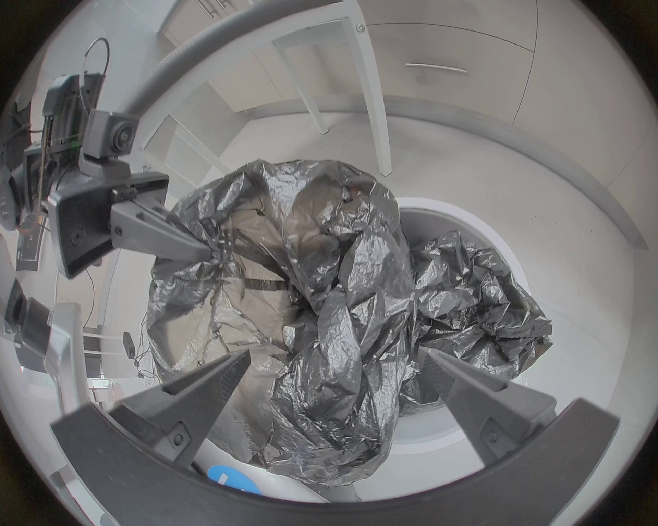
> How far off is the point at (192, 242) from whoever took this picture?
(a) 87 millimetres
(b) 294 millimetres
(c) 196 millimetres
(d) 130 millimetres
a
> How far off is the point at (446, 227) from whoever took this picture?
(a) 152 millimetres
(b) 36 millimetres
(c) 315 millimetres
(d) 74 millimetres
a
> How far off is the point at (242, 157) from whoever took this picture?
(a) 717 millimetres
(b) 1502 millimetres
a
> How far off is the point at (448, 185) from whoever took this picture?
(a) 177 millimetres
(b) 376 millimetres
b
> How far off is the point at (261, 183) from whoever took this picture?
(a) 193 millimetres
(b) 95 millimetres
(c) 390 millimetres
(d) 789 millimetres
b
